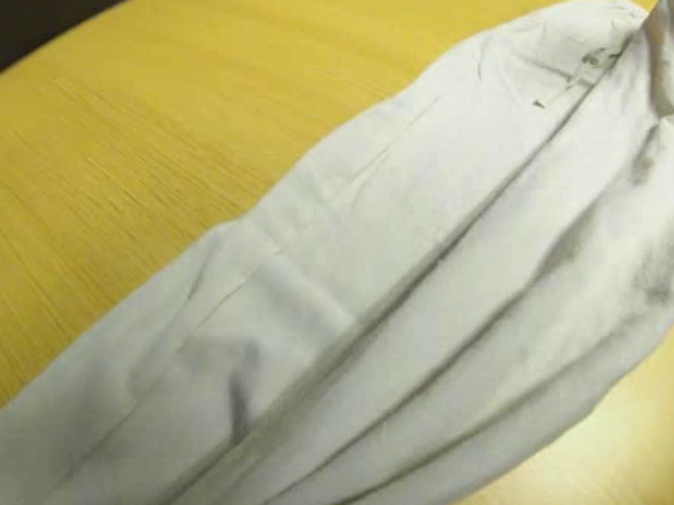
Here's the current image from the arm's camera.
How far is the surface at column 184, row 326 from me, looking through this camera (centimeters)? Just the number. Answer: 22
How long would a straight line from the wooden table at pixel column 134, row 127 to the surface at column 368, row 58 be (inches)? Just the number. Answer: 8
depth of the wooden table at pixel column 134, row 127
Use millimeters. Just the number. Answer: 323
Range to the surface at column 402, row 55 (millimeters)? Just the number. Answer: 368
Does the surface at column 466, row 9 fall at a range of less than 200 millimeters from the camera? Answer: No
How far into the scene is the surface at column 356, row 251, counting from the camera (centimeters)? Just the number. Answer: 25
